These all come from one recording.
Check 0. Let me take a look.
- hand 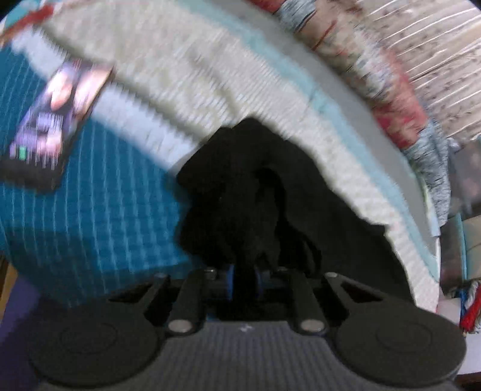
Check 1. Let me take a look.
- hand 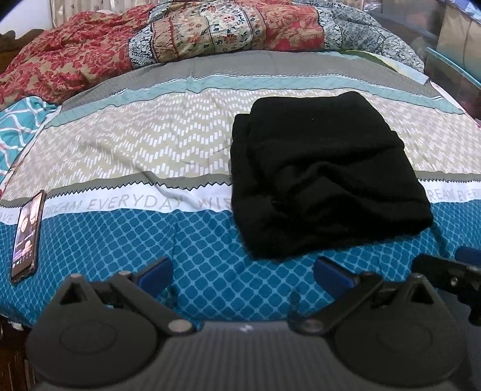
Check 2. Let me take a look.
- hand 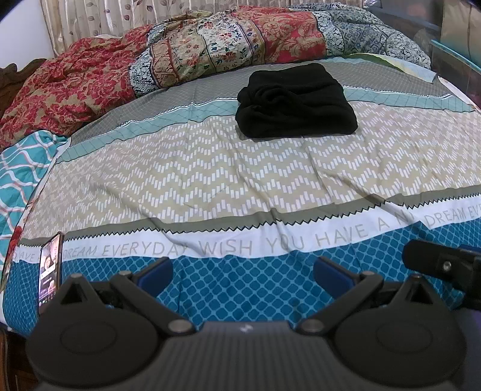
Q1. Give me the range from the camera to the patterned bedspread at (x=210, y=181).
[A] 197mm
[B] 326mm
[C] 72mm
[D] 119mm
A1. B

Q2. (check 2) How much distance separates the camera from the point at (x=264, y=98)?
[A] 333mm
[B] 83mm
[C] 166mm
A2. A

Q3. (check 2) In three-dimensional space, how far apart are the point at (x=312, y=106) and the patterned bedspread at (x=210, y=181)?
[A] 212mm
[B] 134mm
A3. A

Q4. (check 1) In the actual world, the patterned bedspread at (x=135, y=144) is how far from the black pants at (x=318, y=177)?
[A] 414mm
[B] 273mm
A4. B

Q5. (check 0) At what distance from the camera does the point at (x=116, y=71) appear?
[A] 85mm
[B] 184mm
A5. B

